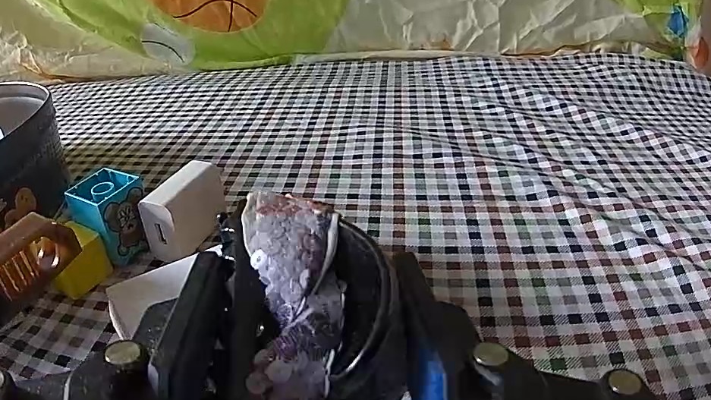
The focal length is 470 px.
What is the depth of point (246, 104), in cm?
44.3
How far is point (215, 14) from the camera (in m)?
0.51
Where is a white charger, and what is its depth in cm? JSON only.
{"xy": [181, 211], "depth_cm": 22.7}
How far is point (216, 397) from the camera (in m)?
0.09
